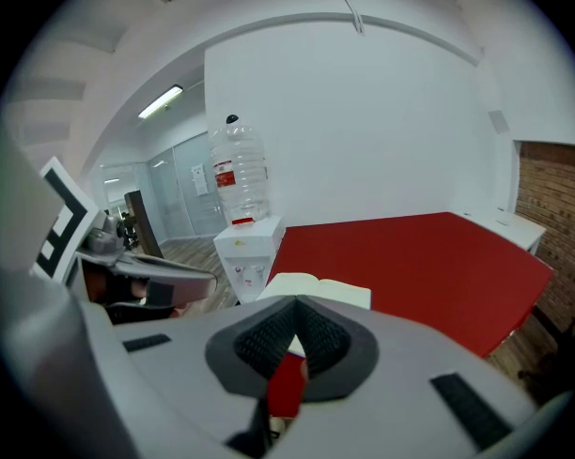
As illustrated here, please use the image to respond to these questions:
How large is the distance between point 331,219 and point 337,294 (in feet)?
1.803

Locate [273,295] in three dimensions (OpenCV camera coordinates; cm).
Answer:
(-3.9, 18.5, 38.0)

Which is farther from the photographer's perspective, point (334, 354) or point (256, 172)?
point (256, 172)

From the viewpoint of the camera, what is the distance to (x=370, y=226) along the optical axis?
0.705 metres

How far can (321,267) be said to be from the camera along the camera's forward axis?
471 millimetres

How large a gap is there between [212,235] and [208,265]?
138.5 centimetres

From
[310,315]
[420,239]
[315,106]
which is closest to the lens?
[310,315]

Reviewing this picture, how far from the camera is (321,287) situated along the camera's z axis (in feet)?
1.220

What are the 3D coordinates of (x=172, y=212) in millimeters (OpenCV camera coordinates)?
(-3115, -439, 3247)

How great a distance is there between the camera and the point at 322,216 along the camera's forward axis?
824 millimetres

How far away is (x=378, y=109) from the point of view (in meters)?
0.559

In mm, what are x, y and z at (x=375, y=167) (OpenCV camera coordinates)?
(494, -349, 681)

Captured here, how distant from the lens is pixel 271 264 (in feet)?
2.146

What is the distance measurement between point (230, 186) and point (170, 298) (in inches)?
21.81

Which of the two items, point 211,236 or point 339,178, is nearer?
point 339,178

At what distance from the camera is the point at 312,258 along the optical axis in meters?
0.533

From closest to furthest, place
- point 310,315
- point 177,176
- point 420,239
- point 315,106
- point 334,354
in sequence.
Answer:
point 334,354
point 310,315
point 420,239
point 315,106
point 177,176

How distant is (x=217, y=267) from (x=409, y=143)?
2.516 metres

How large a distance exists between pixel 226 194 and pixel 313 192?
45.8cm

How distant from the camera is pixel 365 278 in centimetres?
38.2

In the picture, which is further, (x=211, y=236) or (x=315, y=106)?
(x=211, y=236)

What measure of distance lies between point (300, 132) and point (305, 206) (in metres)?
0.417

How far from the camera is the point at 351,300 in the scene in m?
0.315
